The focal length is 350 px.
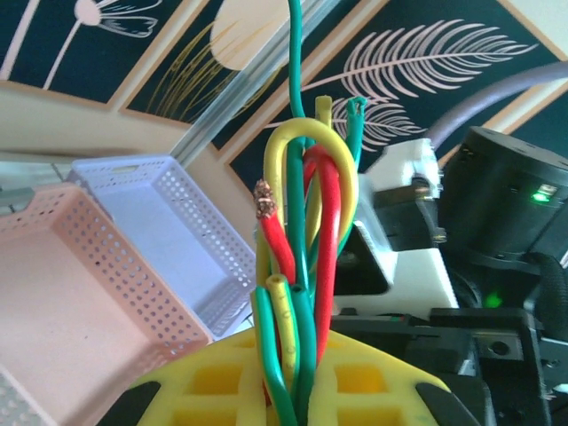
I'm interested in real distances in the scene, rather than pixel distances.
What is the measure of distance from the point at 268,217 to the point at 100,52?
571 mm

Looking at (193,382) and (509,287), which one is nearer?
(193,382)

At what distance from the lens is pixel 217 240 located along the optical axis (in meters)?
0.729

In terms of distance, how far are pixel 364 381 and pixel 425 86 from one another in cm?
72.4

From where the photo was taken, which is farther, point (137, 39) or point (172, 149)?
point (172, 149)

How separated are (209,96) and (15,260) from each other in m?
0.510

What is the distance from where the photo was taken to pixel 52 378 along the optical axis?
1.232 ft

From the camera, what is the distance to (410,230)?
116 mm

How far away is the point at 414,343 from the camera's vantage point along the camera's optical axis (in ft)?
0.412

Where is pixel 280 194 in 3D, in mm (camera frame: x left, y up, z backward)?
(0, 4, -76)

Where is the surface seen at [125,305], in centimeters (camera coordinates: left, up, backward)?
(22.1, -12.8, -49.2)

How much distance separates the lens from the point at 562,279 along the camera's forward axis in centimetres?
18.0

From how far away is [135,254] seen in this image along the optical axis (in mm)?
474

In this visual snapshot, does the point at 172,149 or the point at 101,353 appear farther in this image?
the point at 172,149

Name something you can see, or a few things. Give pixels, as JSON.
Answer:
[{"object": "cables", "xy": [302, 265]}]

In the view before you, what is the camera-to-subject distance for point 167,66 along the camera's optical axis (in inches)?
24.68

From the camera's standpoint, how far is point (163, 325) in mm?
485

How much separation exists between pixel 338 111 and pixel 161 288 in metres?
0.513
